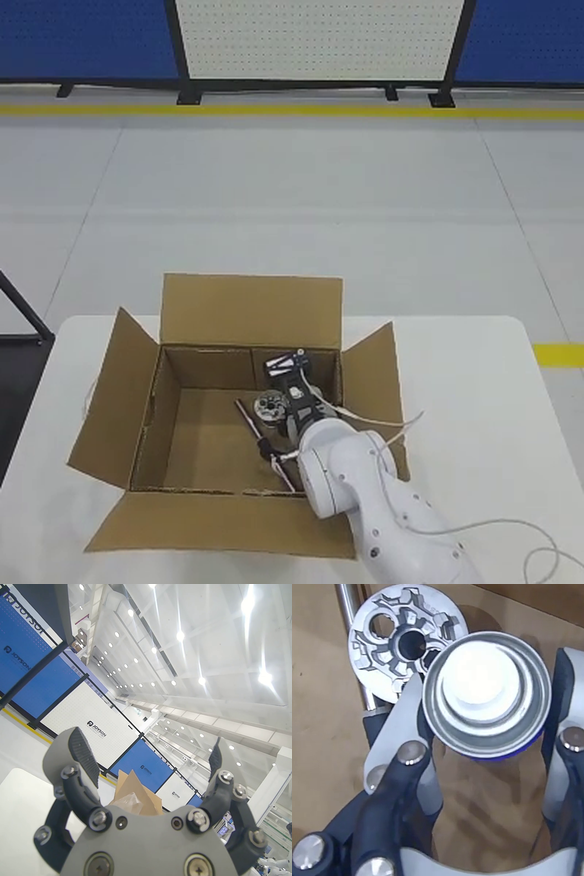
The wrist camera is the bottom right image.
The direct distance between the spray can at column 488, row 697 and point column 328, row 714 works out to 15.5 centimeters.
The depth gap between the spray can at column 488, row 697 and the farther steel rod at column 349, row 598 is 10.4 centimeters.
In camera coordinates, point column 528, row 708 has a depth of 9.6 centimeters.
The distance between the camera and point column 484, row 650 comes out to 9.0 centimeters.
